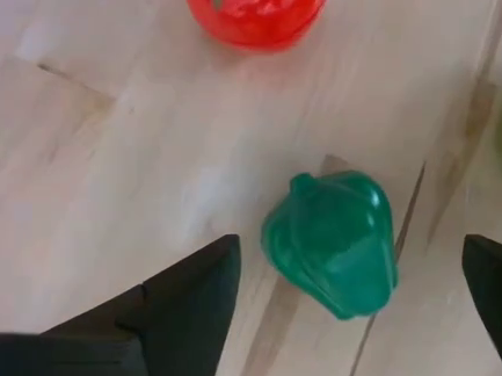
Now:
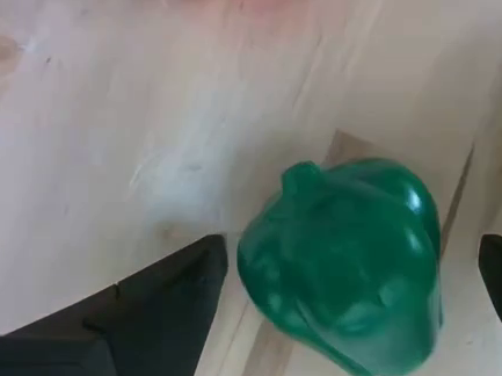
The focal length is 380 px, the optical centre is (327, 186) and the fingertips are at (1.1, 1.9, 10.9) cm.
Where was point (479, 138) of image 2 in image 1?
[429, 158]
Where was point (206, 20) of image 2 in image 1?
[238, 79]
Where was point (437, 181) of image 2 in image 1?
[398, 189]
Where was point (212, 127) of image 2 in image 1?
[241, 152]
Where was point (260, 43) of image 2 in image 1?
[273, 94]
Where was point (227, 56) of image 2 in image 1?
[251, 103]
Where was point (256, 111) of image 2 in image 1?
[271, 140]
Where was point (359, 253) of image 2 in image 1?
[337, 226]
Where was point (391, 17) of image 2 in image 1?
[365, 74]
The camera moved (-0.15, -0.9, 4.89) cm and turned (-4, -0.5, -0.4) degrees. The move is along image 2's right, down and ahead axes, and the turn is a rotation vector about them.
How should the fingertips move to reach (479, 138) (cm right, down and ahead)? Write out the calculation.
Same point in image 1: (429, 158)
Lens distortion: small
Without the rotation = (429, 158) rotated by (4, 0.5, 0.4) degrees = (434, 132)
Shift in x = 434 - 479 = -45 px
Pixels from centre = 434 - 327 = 107 px
Depth = (focal length * move right - pixels from centre * move ahead) / shift = (380 * (-0.15) - 107 * 4.89) / (-45) = (-57 - 523.23) / (-45) = -580.23 / (-45) = 12.9 cm
Right of the camera = (x - centre x) * depth / focal length = (479 - 327) * 12.9 / 380 = 5.2 cm
Down from the camera = (y - centre y) * depth / focal length = (138 - 186) * 12.9 / 380 = -1.6 cm
Offset = (right, down, depth) - fingertips = (5.2, -1.6, 12.9) - (1.1, 1.9, 10.9) = (4.1, -3.5, 2.0) cm
Would the fingertips close on that exact spot? no
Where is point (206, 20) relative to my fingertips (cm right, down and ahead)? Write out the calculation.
Same point in image 1: (238, 79)
Lens distortion: small
Without the rotation = (238, 79) rotated by (4, 0.5, 0.4) degrees = (240, 49)
Shift in x = 240 - 206 = 34 px
Pixels from centre = 240 - 327 = -87 px
Depth = (focal length * move right - pixels from centre * move ahead) / shift = (380 * (-0.15) - (-87) * 4.89) / 34 = (-57 - (-425.43)) / 34 = 368.43 / 34 = 10.8 cm
Right of the camera = (x - centre x) * depth / focal length = (206 - 327) * 10.8 / 380 = -3.4 cm
Down from the camera = (y - centre y) * depth / focal length = (20 - 186) * 10.8 / 380 = -4.7 cm
Offset = (right, down, depth) - fingertips = (-3.4, -4.7, 10.8) - (1.1, 1.9, 10.9) = (-4.5, -6.6, -0.1) cm
Would the fingertips close on that exact spot? no
